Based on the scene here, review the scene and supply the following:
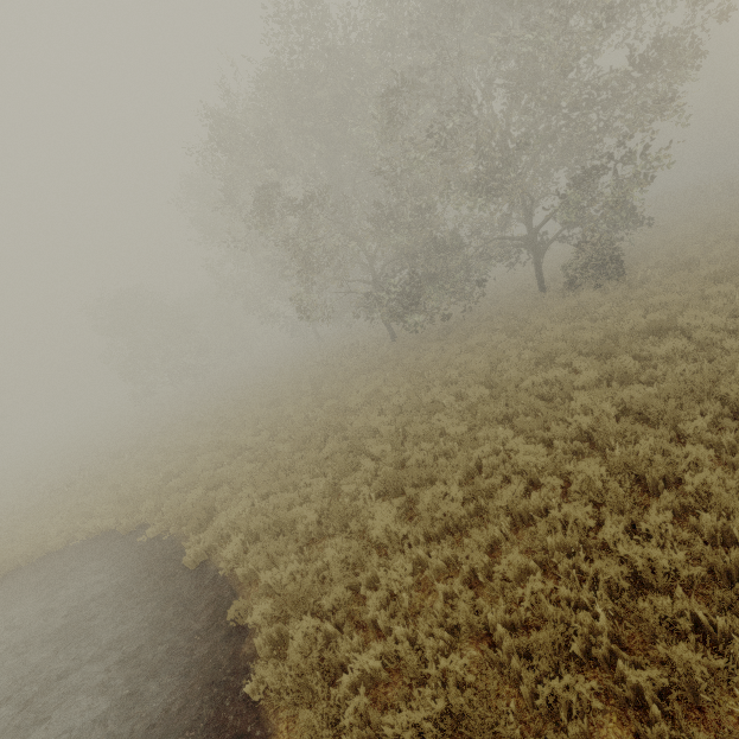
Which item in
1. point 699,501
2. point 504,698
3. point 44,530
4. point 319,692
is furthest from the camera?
point 44,530

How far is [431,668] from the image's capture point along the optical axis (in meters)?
4.00

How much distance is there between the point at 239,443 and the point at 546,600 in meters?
12.5

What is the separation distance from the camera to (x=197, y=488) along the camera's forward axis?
12393 millimetres

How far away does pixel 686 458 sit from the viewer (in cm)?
583

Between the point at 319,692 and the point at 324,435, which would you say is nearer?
the point at 319,692

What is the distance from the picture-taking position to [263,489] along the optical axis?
10144 mm

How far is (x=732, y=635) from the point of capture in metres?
3.38

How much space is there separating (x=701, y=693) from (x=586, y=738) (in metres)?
1.04

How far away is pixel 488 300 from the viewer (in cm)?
2450

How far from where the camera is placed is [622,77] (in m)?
13.5

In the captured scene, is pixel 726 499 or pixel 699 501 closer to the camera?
pixel 726 499

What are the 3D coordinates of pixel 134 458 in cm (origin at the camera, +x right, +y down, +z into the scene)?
(-1234, 468, 2009)

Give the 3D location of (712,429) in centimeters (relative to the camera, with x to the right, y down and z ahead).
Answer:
(551, 97, 604)

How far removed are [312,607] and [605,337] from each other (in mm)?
10546

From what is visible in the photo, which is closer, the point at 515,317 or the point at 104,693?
the point at 104,693

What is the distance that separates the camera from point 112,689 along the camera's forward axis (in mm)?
6124

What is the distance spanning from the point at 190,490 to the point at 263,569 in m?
6.82

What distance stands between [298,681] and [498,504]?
3.64 meters

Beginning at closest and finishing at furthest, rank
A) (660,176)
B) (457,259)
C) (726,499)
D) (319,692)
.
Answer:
(319,692) → (726,499) → (457,259) → (660,176)

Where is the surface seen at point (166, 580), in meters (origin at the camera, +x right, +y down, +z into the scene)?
(-4.51, 4.70, 8.49)

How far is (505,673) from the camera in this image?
3979 mm
